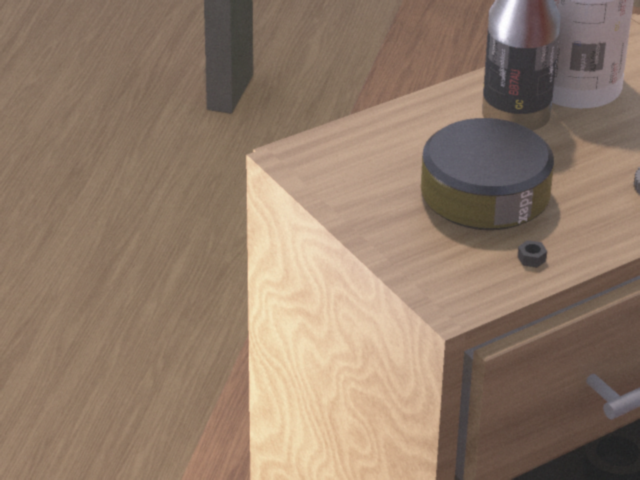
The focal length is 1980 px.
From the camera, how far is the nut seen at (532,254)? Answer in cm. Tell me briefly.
The camera is separated from the nut seen at (532,254) by 123 centimetres.

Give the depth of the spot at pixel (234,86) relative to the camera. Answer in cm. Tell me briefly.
In this image, the depth of the spot at pixel (234,86) is roughly 374 centimetres.

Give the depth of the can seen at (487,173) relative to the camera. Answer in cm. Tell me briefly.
Measured from the camera, the can seen at (487,173) is 126 centimetres away.

